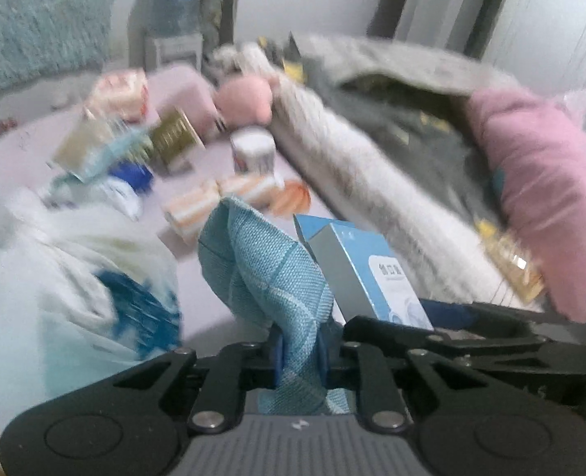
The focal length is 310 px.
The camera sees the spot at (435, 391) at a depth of 6.4 cm.
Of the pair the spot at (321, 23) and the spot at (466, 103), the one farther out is the spot at (321, 23).
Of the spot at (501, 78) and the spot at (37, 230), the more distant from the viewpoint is the spot at (501, 78).
